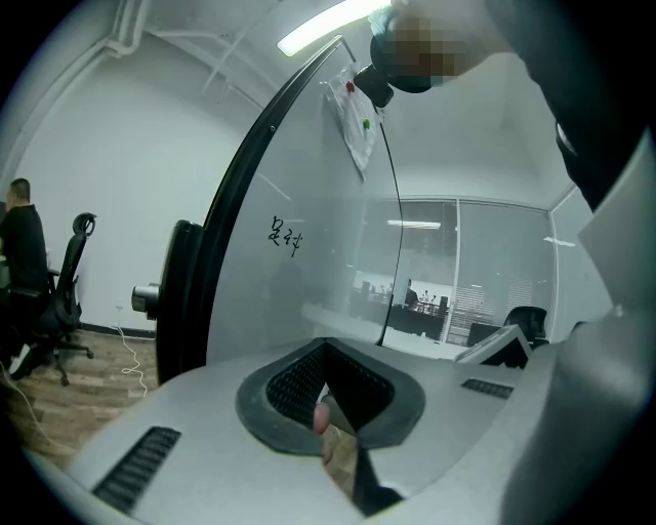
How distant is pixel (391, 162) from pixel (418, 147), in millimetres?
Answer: The distance from pixel (418, 147) to pixel (391, 162) is 2079 millimetres.
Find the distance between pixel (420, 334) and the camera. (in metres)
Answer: From where the picture was taken, pixel (420, 334) is about 1.438 metres away.
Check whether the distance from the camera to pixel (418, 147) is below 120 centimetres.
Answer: nope
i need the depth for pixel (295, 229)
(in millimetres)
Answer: From the viewpoint of this photo, pixel (295, 229) is 174 millimetres away.
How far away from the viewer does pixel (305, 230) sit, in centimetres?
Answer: Relative to the camera, pixel (305, 230) sits at a depth of 19.0 centimetres.
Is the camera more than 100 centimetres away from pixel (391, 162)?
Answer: nope
